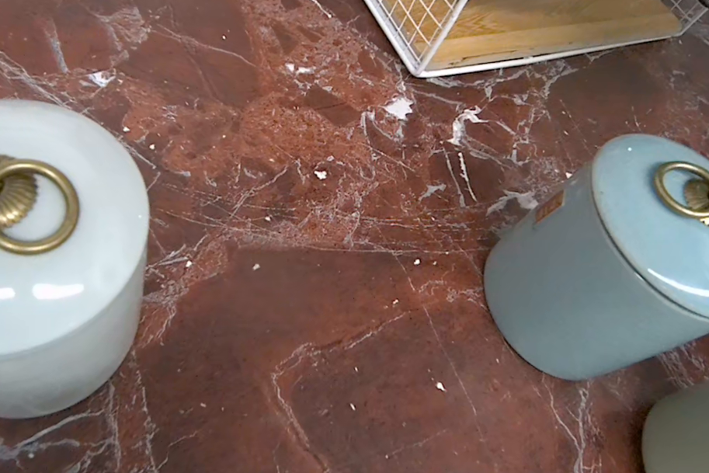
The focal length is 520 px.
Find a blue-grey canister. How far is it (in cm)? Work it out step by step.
Location: (641, 259)
Opposite edges: (588, 165), (660, 353)
Apparent span = √((660 - 588)² + (353 - 165)²) = 201 px
Actual span ≈ 7.7 cm
Depth = focal length × actual span / apparent span = 520 × 7.7 / 201 = 19.9 cm
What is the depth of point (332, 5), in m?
0.354
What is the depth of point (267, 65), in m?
0.308
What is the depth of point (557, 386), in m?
0.255
